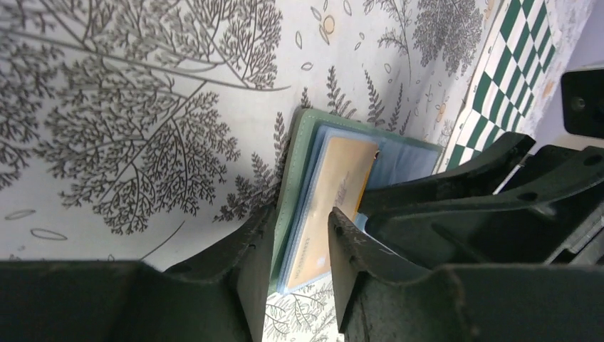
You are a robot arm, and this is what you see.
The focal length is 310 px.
Robot gripper question: is the soft teal-edged bi-fold card holder located at (405, 163) more than 20 cm from the fingertips in a straight line? (Y/N)
=> N
Quick one: left or right to line the gripper up with the tan credit card?
=> right
